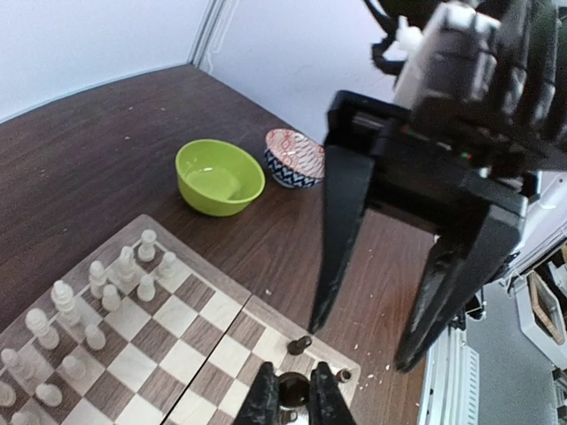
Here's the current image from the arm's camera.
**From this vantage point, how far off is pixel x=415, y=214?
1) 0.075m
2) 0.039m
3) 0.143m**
3)

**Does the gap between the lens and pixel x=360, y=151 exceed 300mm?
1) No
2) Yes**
1)

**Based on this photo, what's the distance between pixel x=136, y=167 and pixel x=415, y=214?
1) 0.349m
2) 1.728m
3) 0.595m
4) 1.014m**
1)

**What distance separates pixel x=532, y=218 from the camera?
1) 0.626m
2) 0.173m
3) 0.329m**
3)

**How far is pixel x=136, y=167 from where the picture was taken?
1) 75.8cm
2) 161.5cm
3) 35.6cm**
3)

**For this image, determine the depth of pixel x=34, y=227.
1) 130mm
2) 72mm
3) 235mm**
3)

